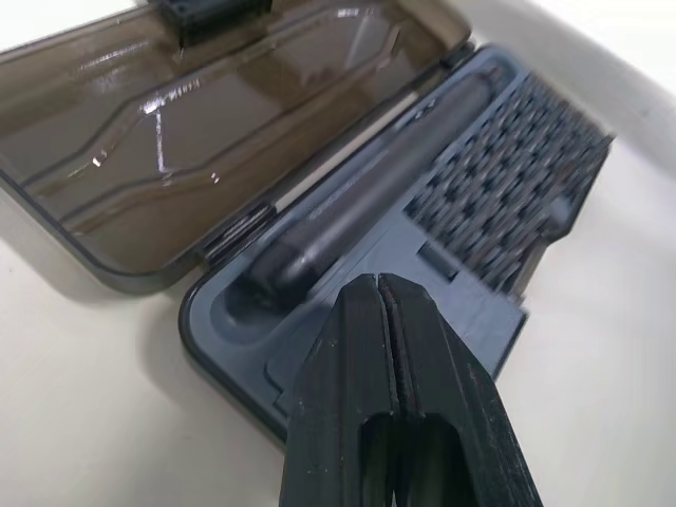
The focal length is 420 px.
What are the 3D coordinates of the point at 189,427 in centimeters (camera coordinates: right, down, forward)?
(-3.7, 4.3, 10.4)

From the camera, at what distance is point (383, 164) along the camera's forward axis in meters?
0.134

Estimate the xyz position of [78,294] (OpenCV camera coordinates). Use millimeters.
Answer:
(-68, 10, 109)

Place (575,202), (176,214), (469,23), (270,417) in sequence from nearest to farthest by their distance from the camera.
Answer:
(270,417) → (176,214) → (575,202) → (469,23)

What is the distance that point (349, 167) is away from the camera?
0.430 ft

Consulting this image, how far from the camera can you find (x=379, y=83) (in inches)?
7.18

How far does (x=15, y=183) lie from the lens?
116 millimetres

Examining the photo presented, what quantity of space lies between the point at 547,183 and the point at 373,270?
3.44 inches

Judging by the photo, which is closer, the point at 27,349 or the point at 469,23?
the point at 27,349

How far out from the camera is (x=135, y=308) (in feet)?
0.368

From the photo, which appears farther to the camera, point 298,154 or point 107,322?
point 298,154

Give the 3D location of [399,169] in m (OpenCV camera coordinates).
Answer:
(0.020, -0.028, 0.136)

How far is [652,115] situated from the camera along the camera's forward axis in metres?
0.253

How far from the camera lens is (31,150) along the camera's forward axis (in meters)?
0.122

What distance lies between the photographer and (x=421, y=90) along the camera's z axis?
0.190m

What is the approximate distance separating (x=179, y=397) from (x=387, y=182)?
85 millimetres

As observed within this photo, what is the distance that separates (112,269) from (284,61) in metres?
0.109

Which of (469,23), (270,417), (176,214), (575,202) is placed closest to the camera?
(270,417)

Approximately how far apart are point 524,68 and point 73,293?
0.197m

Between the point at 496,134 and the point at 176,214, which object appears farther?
the point at 496,134

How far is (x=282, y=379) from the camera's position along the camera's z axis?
0.096 meters

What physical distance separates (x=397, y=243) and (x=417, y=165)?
0.033 metres

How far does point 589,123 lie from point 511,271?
104mm
